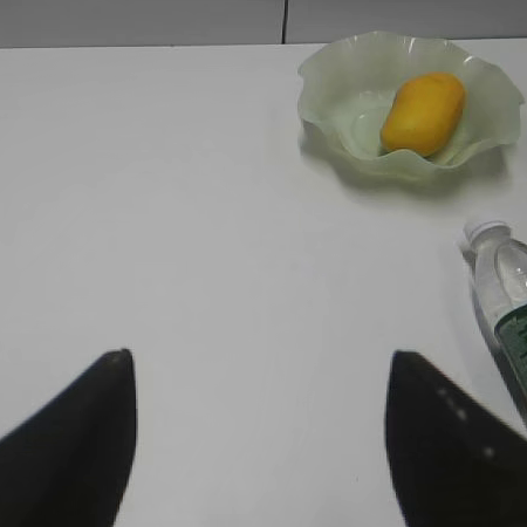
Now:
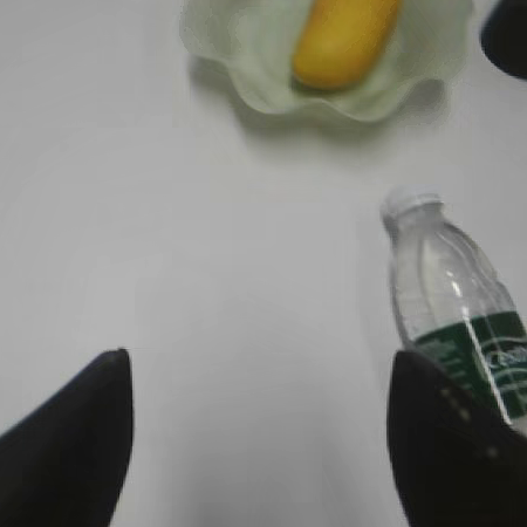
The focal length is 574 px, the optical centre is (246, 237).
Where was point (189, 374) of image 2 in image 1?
[300, 346]
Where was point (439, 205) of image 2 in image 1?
[507, 229]
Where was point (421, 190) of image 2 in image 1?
[492, 219]
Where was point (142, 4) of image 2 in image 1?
[263, 102]
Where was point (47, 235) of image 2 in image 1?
[190, 243]
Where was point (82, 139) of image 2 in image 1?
[217, 183]
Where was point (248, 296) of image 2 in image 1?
[348, 296]
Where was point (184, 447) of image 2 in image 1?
[297, 398]
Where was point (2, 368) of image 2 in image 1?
[154, 328]
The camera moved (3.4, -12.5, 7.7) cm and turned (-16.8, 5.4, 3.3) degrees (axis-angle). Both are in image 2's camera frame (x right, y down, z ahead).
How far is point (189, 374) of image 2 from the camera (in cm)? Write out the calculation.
Same point in image 1: (300, 346)
Lens distortion: small
Corrected for the turn = (300, 346) rotated by (16.8, -5.4, -3.3) degrees = (246, 174)
Shift in y = 174 − 374 = -200 px
Pixels from centre = 174 − 237 = -63 px
Depth = (focal length × move down − pixels from centre × move ahead) ÷ shift = (574 × (-12.5) − (-63) × 7.7) ÷ (-200) = (-7175 − (-485.1)) ÷ (-200) = -6689.9 ÷ (-200) = 33.4 cm
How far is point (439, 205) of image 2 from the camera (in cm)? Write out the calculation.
Same point in image 1: (507, 229)
Lens distortion: small
Corrected for the turn = (507, 229) rotated by (16.8, -5.4, -3.3) degrees = (450, 45)
Shift in y = 45 − 205 = -160 px
Pixels from centre = 45 − 237 = -192 px
Depth = (focal length × move down − pixels from centre × move ahead) ÷ shift = (574 × (-12.5) − (-192) × 7.7) ÷ (-160) = (-7175 − (-1478.4)) ÷ (-160) = -5696.6 ÷ (-160) = 35.6 cm
